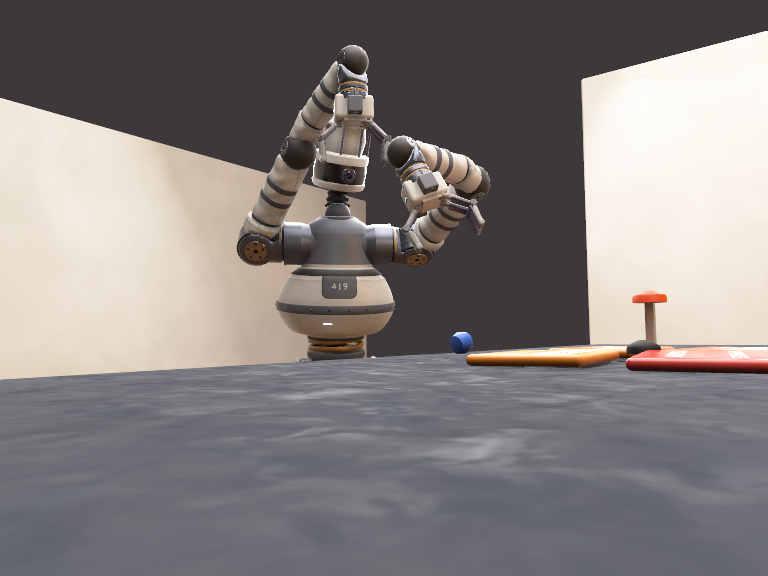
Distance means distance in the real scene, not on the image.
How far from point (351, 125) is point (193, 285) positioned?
4.703ft

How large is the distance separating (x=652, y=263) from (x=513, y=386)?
6.897 ft

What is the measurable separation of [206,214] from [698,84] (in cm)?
204.1

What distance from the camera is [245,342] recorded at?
2692mm

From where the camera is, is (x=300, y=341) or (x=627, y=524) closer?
(x=627, y=524)

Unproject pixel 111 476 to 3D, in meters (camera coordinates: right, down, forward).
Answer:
(-0.077, 0.053, 0.168)

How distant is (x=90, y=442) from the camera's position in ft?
0.726

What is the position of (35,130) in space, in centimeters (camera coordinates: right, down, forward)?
(-118.7, -53.6, 201.1)

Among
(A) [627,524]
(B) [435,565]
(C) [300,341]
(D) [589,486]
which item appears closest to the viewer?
(B) [435,565]

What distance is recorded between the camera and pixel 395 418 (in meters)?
0.278

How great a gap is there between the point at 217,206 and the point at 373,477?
8.471 ft

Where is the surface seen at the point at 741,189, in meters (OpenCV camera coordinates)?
(1.297, -0.357, 2.141)

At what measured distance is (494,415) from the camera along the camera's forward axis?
0.939 ft

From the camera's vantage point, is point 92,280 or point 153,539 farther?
point 92,280

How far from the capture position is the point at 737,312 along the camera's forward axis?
6.977 feet

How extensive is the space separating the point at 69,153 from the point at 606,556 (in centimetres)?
236.5

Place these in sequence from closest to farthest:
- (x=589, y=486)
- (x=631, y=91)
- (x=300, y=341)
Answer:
(x=589, y=486), (x=631, y=91), (x=300, y=341)

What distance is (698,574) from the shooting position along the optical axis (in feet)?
0.319

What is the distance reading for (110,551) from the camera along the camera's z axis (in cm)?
10.9

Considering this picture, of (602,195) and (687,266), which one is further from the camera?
(602,195)

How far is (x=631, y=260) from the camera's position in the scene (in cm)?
235.4

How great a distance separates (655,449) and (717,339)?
226.4 cm

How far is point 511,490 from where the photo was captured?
150 millimetres
